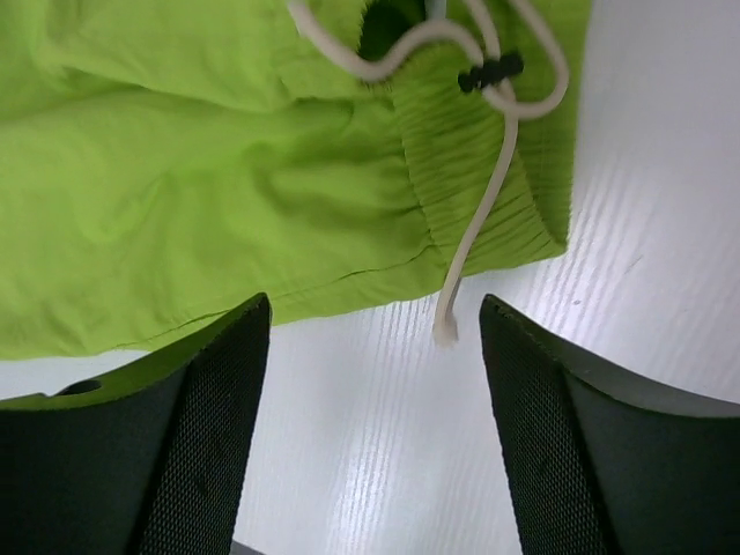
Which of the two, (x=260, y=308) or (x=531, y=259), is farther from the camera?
(x=531, y=259)

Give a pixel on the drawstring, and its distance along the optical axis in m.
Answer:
(468, 241), 0.213 m

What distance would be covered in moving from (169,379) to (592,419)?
0.075m

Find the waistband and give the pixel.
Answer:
[486, 174]

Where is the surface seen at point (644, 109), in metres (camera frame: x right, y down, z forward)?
(0.133, -0.078, 0.215)

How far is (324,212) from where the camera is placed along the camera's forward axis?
0.240 m

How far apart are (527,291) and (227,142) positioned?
0.595 feet

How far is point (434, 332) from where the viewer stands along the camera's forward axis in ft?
0.854

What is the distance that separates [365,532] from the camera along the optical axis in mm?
317

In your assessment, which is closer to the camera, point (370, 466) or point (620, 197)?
point (620, 197)

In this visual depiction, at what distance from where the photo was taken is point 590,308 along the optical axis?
0.241 m

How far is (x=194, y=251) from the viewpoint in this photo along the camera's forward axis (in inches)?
10.86

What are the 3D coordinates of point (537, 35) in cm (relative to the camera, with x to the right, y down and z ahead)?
(7.2, -10.3, 19.4)

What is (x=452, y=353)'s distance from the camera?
10.51 inches

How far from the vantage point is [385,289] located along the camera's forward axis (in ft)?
0.800

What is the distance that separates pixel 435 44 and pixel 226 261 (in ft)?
0.567

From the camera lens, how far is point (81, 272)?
304 mm

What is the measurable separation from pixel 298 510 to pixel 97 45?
0.324 metres

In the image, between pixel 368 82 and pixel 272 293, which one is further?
pixel 272 293
